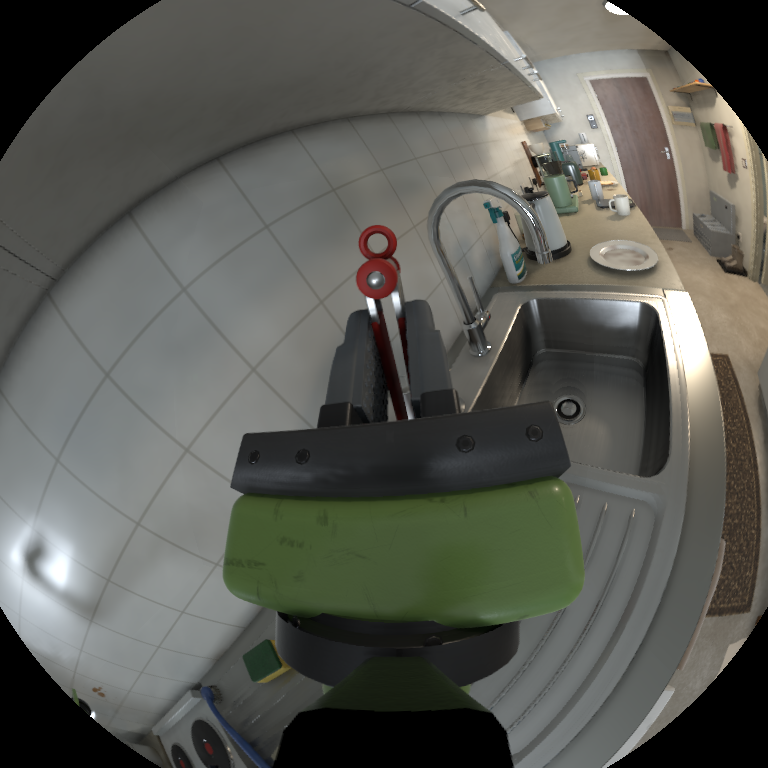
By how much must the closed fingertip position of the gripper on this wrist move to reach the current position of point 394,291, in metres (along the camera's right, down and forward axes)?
(-0.001, -0.013, -0.026)

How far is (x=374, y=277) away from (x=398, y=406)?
0.065m

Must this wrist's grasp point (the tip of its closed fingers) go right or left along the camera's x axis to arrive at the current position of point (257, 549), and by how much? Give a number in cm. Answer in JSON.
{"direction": "left", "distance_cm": 3.8}

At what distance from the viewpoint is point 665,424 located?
0.259 meters

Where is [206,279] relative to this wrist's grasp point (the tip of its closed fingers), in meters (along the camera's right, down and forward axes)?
(-0.238, -0.113, 0.150)

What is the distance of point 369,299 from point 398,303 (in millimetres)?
12

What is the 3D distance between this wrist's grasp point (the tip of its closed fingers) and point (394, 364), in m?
0.015

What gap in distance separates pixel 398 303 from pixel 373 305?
10 millimetres

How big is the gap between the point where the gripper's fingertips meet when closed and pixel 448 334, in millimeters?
549

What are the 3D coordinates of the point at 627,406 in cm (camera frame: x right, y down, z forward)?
(56.9, 5.3, 44.1)

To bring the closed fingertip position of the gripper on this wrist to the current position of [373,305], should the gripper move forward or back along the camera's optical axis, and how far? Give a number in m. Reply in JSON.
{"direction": "back", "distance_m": 0.022}

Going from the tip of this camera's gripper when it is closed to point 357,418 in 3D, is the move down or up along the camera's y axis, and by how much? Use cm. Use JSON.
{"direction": "down", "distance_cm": 3.5}

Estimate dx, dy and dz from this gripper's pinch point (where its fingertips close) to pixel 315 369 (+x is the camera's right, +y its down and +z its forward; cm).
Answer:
(-11.4, 0.1, 28.5)

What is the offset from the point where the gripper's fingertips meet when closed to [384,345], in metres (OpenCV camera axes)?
(-0.005, 0.007, -0.012)

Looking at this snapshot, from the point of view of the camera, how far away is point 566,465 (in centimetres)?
5.1

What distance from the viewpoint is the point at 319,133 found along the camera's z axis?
0.329m

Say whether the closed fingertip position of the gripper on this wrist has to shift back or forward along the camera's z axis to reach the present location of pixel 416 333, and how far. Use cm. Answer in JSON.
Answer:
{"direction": "back", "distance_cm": 3.1}

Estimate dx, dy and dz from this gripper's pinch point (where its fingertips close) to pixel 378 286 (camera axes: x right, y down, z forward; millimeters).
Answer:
(-8, -13, -32)

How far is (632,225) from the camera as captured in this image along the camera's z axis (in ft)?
1.962

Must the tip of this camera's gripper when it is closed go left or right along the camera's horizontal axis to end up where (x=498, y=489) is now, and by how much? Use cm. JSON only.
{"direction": "right", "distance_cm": 2.0}
